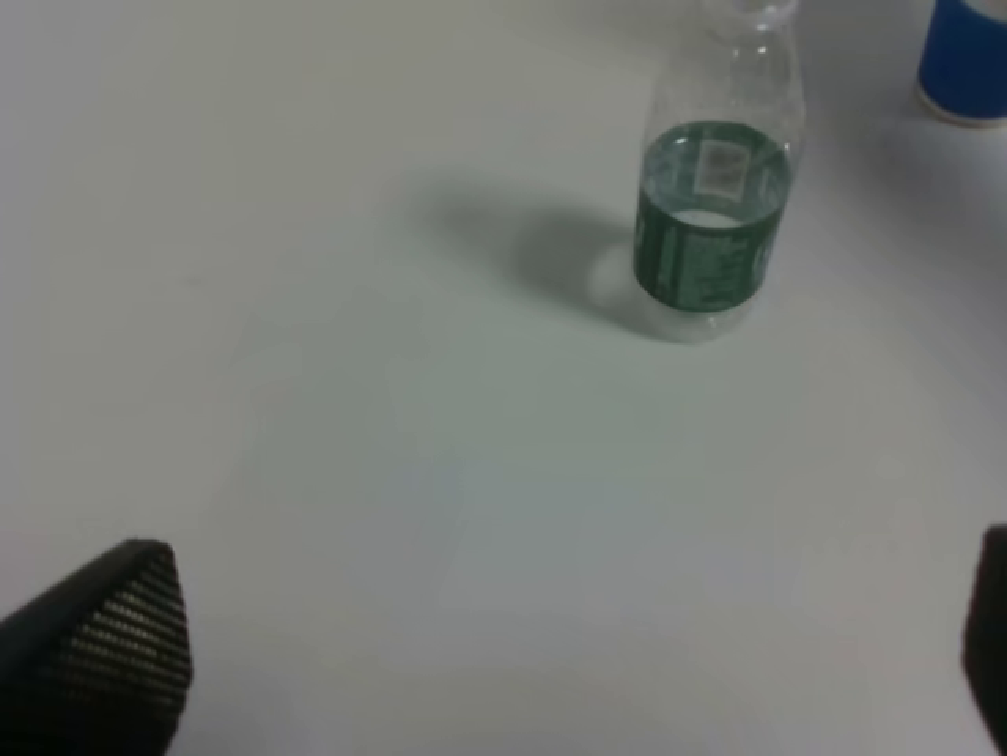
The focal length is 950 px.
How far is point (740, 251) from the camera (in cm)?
36.9
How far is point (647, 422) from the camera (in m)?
0.393
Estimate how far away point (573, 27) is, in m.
0.555
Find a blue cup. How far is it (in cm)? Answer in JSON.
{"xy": [963, 71], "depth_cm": 46.6}
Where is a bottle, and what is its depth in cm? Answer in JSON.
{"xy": [726, 126], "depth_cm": 34.0}
